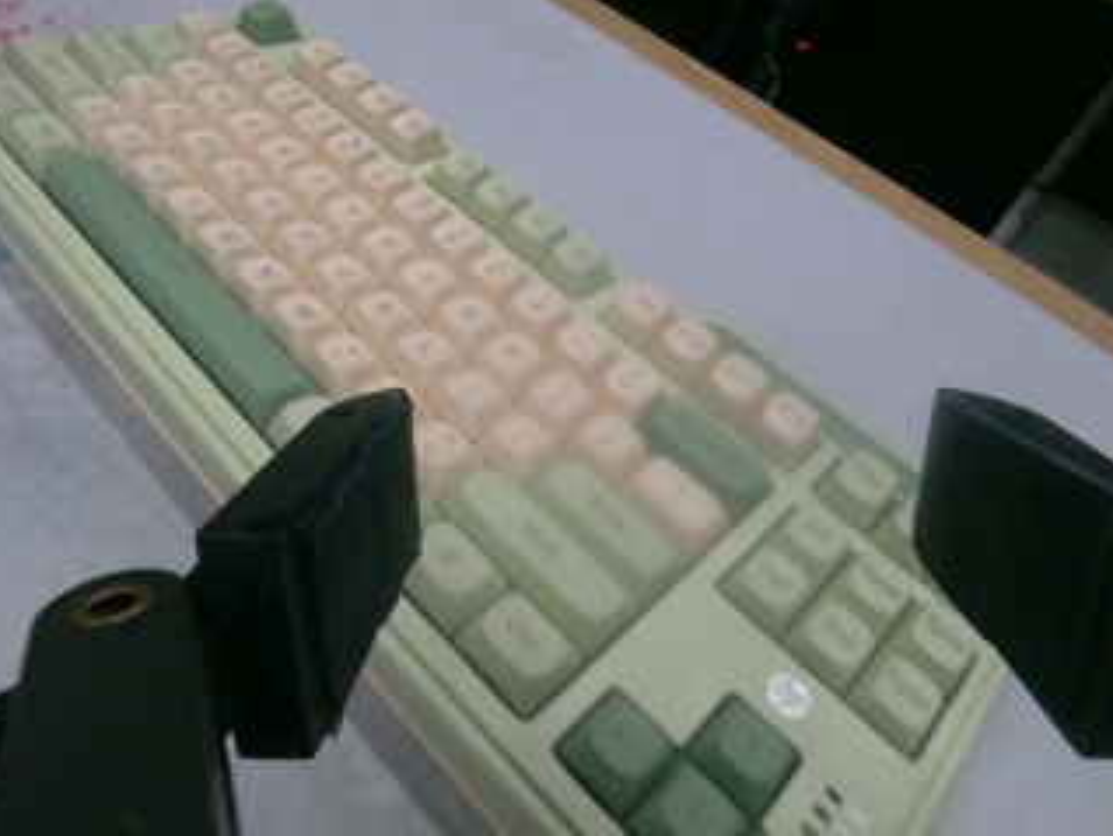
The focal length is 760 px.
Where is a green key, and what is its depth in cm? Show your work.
Position in the image: (617, 753)
Edge pixels: (582, 718), (649, 785)
Span in pixels = √((649 − 582)² + (785 − 718)²) = 95 px
Physical span ≈ 1.8 cm
Depth = focal length × physical span / span in pixels = 760 × 1.8 / 95 = 14.4 cm
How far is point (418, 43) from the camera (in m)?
0.41
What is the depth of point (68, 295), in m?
0.21
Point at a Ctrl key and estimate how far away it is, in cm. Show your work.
Position in the image: (512, 645)
Edge pixels: (482, 617), (554, 688)
Span in pixels = √((554 − 482)² + (688 − 617)²) = 101 px
Physical span ≈ 2.1 cm
Depth = focal length × physical span / span in pixels = 760 × 2.1 / 101 = 15.8 cm
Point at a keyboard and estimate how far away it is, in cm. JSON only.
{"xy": [677, 659], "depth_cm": 17.1}
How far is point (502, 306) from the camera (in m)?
0.23
